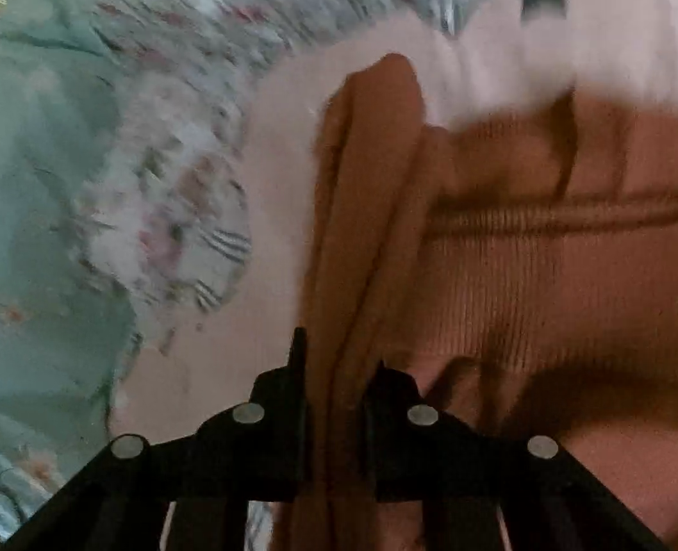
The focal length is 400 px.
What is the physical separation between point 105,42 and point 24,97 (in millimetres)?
170

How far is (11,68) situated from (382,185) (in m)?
0.713

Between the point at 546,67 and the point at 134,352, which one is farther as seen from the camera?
the point at 134,352

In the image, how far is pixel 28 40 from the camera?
1.369 feet

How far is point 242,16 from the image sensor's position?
39.7 cm

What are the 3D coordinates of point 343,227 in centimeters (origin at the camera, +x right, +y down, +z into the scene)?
(0.1, -1.3, 10.3)

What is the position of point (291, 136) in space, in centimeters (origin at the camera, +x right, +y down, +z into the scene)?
(-4.9, -14.1, 38.1)

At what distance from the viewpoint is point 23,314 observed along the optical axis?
20.20 inches

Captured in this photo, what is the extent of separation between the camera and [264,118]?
17.04 inches

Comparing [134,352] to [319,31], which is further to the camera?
[134,352]

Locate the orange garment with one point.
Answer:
(624, 276)

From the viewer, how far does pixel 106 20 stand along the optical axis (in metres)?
0.447

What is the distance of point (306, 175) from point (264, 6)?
223mm

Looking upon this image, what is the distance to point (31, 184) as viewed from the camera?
484 millimetres

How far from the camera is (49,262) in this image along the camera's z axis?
0.539 m

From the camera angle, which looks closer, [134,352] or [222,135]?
[222,135]

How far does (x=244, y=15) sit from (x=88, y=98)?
0.328 metres

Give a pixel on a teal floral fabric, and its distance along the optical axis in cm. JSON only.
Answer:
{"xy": [15, 212], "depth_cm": 47.6}

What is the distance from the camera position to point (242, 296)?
43.1cm
